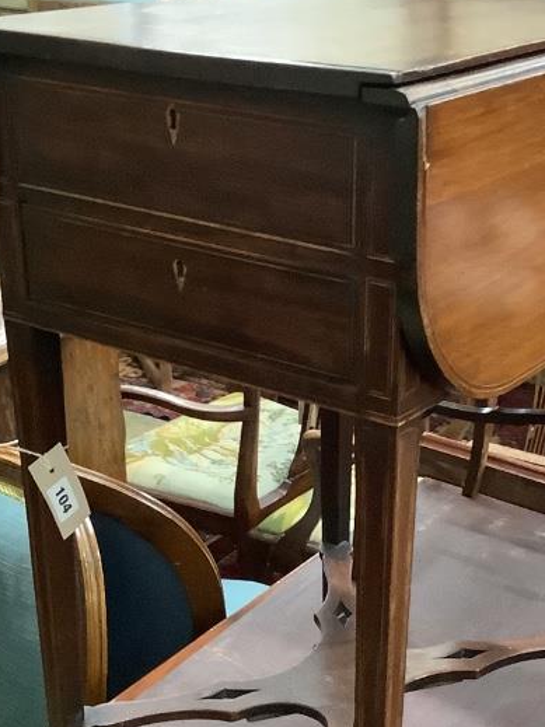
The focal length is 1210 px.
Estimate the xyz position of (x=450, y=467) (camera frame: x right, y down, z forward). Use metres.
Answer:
(0.28, 0.16, 1.87)

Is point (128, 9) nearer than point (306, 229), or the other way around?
point (306, 229)

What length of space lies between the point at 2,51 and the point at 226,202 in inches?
8.1

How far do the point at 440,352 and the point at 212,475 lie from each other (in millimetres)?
1546

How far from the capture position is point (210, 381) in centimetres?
353

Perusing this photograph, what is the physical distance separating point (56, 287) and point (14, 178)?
3.3 inches

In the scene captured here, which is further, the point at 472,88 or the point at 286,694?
the point at 286,694

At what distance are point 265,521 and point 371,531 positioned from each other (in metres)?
1.38

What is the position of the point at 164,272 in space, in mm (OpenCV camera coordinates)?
(-75, -63, 861)

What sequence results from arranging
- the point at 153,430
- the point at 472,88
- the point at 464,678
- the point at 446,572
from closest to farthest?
the point at 472,88
the point at 464,678
the point at 446,572
the point at 153,430

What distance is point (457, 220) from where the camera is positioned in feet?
2.41

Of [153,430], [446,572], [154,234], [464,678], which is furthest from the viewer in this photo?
[153,430]

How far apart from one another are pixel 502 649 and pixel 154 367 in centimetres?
171

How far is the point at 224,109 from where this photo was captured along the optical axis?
78 cm

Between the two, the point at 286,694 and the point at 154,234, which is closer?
the point at 154,234

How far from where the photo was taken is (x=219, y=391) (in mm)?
3585

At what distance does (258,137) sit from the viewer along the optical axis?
773mm

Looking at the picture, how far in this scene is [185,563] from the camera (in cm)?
143

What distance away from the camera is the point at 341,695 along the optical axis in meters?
1.17

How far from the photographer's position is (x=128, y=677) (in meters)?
1.60

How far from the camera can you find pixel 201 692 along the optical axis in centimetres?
113

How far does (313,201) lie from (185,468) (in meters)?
1.58

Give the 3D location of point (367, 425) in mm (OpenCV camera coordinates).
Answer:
(62, 40, 781)
